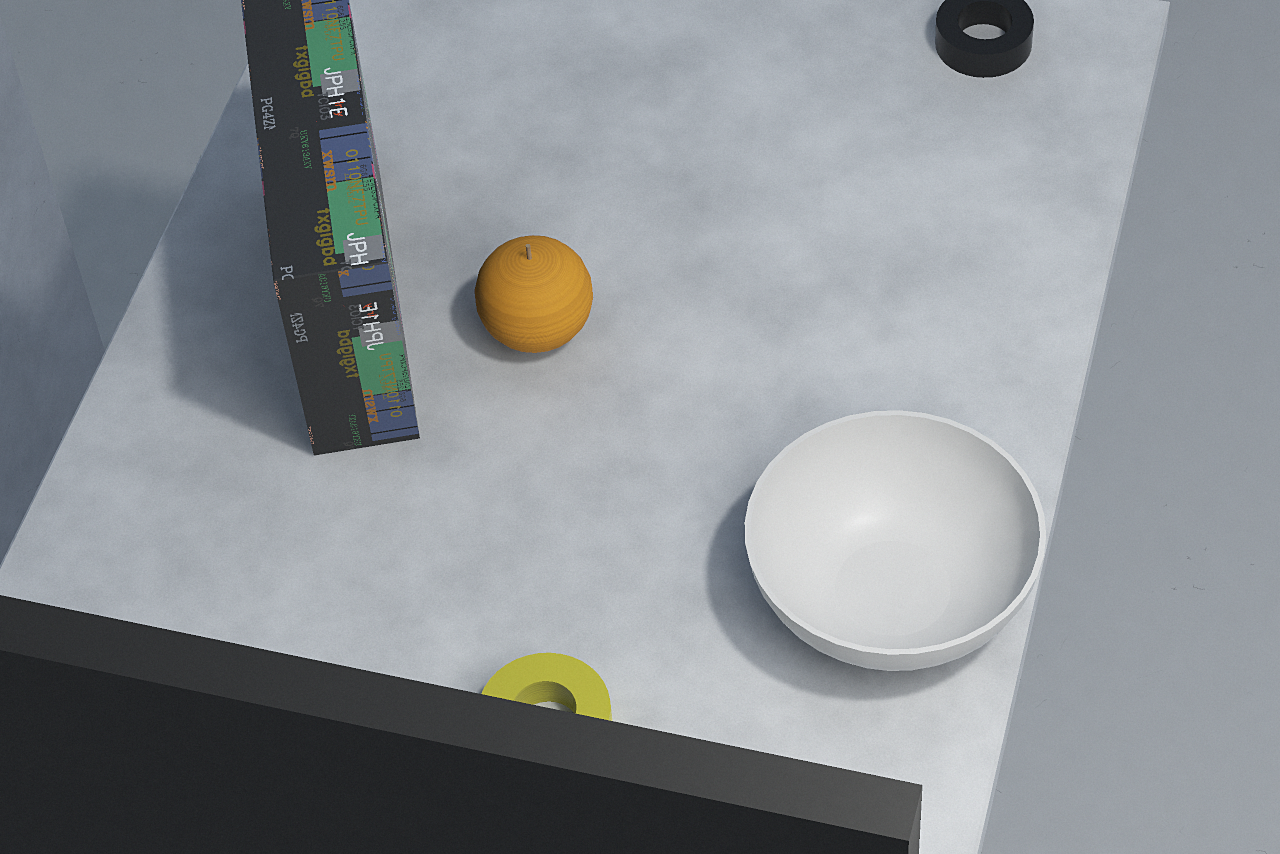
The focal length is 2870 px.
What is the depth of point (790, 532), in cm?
146.5
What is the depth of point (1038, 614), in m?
2.280
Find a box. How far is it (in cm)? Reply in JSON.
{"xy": [328, 224], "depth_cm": 144.3}
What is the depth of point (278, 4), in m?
1.543
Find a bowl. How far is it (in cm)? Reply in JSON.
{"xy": [895, 539], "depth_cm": 147.9}
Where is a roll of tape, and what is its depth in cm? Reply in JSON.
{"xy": [984, 51], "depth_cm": 167.0}
